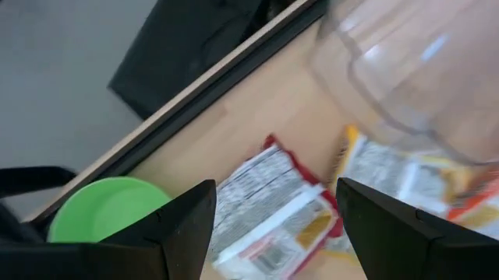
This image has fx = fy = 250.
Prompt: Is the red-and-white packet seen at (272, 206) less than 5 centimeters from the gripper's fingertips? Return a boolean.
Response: false

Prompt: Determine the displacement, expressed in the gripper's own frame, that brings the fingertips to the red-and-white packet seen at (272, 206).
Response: right by 0.7 centimeters / down by 6.8 centimeters / forward by 8.5 centimeters

